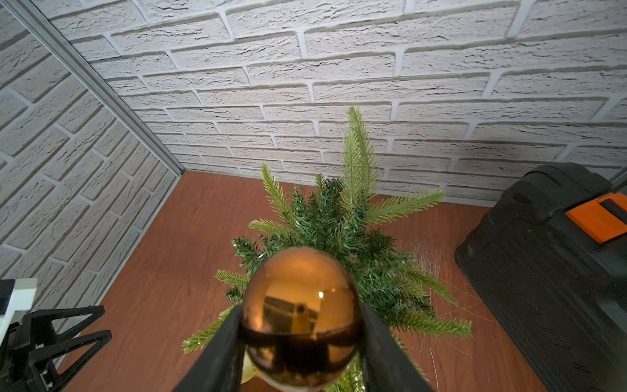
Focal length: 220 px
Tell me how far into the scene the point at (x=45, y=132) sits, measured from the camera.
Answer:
Approx. 53.1 cm
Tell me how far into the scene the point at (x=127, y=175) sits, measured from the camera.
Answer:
Approx. 71.1 cm
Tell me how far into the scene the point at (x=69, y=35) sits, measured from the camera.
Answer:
Approx. 52.5 cm
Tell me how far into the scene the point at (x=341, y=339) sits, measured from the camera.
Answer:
Approx. 7.4 cm
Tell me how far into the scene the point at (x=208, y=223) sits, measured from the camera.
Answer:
Approx. 68.9 cm
